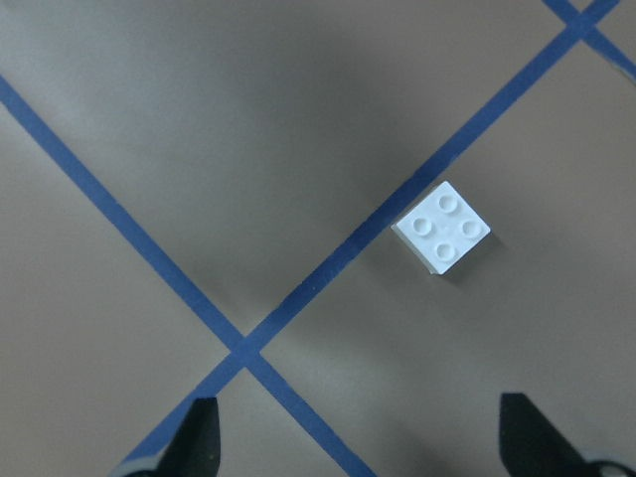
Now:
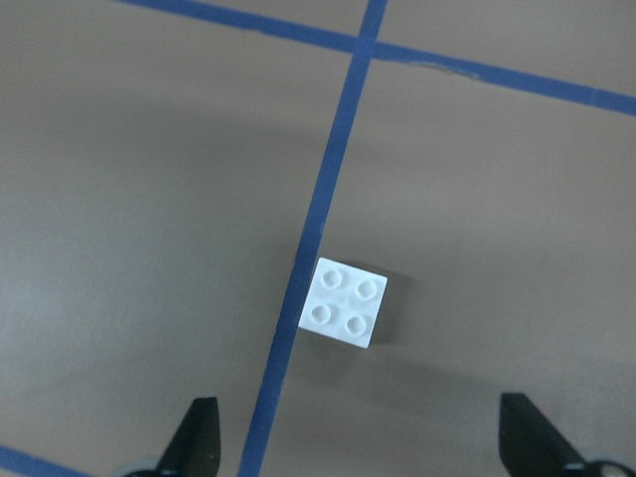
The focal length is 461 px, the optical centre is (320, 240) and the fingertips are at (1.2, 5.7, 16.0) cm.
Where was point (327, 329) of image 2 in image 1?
[418, 241]
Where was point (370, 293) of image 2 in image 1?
[470, 233]
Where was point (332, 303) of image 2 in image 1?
[435, 223]
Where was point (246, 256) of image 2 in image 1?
[376, 146]
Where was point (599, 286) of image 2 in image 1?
out of view
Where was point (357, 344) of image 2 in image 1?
[435, 267]
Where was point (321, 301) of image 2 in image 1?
[427, 216]
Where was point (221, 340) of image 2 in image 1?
[318, 200]
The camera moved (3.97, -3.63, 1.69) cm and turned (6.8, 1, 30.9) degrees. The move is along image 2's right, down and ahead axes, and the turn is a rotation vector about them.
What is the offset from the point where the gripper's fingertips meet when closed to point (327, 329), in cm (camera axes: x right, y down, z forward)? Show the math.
In image 1: (418, 241)
Lens distortion: small
With the camera's turn undone = (418, 241) rotated by (-6.8, -1, -30.9) degrees = (411, 245)
Shift in x = 411 - 327 = 84 px
Pixels from centre = 411 - 320 = 91 px
Depth = (focal length * move right - pixels from centre * move ahead) / shift = (461 * 3.97 - 91 * 1.69) / 84 = (1830.17 - 153.79) / 84 = 1676.38 / 84 = 20.0 cm
Right of the camera = (x - centre x) * depth / focal length = (327 - 320) * 20.0 / 461 = 0.3 cm
Down from the camera = (y - centre y) * depth / focal length = (329 - 240) * 20.0 / 461 = 3.9 cm
From the fingertips = (right, down, depth) - fingertips = (0.3, 3.9, 20.0) - (1.2, 5.7, 16.0) = (-0.9, -1.8, 4.0) cm
Is that point where the fingertips would close? no
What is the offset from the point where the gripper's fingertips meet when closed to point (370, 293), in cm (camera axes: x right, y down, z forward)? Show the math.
In image 1: (470, 233)
Lens distortion: small
With the camera's turn undone = (470, 233) rotated by (-6.8, -1, -30.9) degrees = (451, 212)
Shift in x = 451 - 370 = 81 px
Pixels from centre = 451 - 320 = 131 px
Depth = (focal length * move right - pixels from centre * move ahead) / shift = (461 * 3.97 - 131 * 1.69) / 81 = (1830.17 - 221.39) / 81 = 1608.78 / 81 = 19.9 cm
Right of the camera = (x - centre x) * depth / focal length = (370 - 320) * 19.9 / 461 = 2.2 cm
Down from the camera = (y - centre y) * depth / focal length = (293 - 240) * 19.9 / 461 = 2.3 cm
From the fingertips = (right, down, depth) - fingertips = (2.2, 2.3, 19.9) - (1.2, 5.7, 16.0) = (1.0, -3.4, 3.9) cm
Is that point where the fingertips would close? no
